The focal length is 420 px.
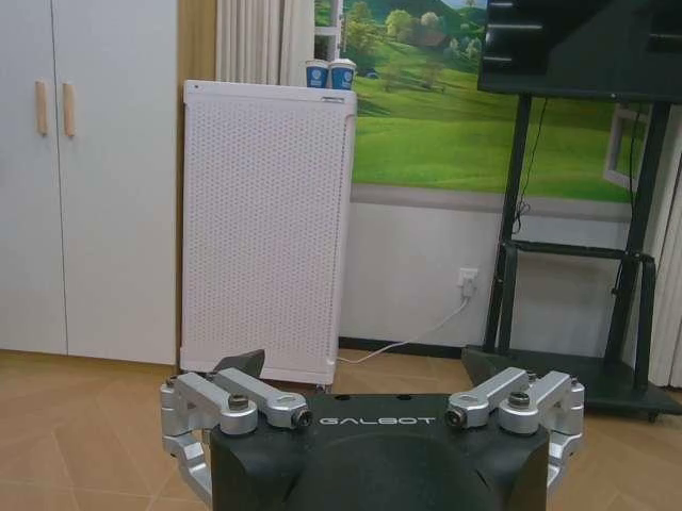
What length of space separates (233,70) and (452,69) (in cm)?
89.1

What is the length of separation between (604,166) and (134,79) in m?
1.84

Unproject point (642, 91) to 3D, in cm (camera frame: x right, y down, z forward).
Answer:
(106.2, -60.9, 147.5)

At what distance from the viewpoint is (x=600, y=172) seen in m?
1.77

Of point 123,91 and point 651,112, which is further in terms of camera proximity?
point 651,112

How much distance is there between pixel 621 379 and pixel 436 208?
1.01 meters

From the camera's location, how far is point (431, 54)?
1726 mm

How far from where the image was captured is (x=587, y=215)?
180.7cm

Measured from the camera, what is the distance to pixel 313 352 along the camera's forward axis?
1473mm

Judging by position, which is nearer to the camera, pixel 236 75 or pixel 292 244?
pixel 292 244

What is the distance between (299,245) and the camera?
1.41 metres

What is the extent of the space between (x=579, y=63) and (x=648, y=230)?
771 millimetres

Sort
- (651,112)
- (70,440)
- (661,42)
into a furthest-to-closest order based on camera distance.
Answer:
(651,112)
(661,42)
(70,440)

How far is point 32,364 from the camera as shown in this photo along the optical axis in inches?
61.64

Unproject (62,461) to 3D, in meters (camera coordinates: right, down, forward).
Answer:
(-0.727, 0.517, 1.072)

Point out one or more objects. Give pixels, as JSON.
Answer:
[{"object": "cable", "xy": [390, 346]}]

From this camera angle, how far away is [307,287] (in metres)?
1.43

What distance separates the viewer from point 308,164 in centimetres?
135.5
